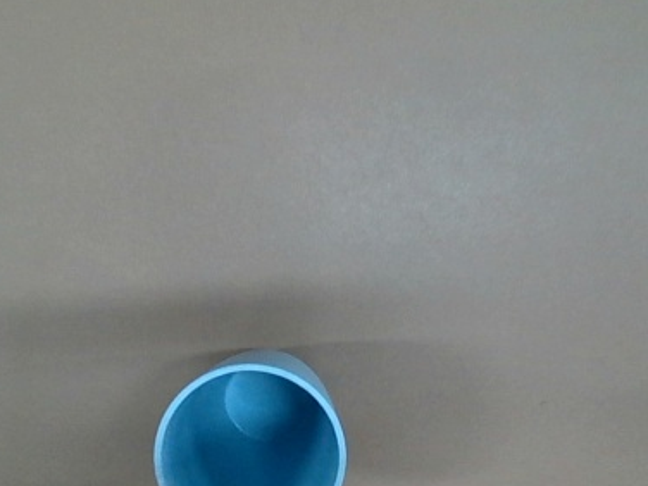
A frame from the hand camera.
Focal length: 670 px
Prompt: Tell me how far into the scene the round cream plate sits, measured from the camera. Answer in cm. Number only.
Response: Can't see any round cream plate

